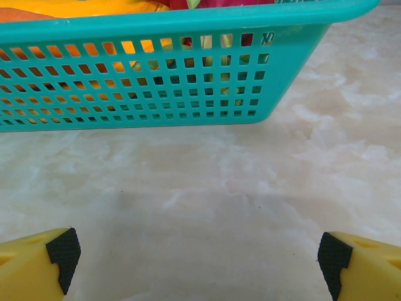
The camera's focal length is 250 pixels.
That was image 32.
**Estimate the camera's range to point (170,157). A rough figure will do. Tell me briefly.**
195 mm from the camera.

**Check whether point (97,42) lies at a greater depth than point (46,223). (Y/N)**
N.

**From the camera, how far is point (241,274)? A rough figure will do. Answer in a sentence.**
It's roughly 139 mm from the lens.

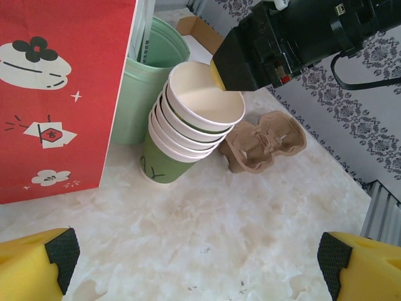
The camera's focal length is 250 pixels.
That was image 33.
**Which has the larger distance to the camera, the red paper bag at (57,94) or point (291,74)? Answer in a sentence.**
Point (291,74) is deeper.

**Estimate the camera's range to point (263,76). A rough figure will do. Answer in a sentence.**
Its depth is about 225 mm.

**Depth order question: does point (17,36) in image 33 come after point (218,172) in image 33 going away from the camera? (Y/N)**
N.

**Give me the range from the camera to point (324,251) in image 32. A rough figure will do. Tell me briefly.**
91 mm.

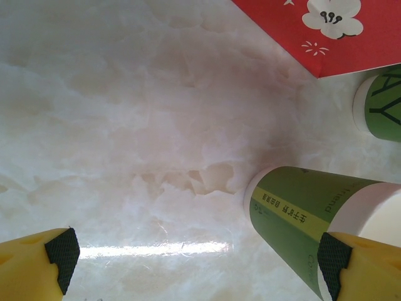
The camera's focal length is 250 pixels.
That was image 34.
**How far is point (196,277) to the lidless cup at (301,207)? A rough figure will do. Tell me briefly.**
About 117 mm, straight-line.

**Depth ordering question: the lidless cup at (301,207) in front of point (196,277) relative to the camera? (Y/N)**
Y.

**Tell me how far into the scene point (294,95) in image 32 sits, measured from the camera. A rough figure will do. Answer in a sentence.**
It's roughly 229 mm from the lens.

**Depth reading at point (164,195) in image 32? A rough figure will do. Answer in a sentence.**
That's 174 mm.

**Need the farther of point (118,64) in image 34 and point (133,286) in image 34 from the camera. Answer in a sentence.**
It would be point (133,286) in image 34.

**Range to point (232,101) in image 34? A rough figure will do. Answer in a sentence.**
That's 199 mm.

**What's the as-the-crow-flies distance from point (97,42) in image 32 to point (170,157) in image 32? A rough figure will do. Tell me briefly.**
Close to 96 mm.

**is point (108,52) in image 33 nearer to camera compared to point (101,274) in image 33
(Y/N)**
Y.

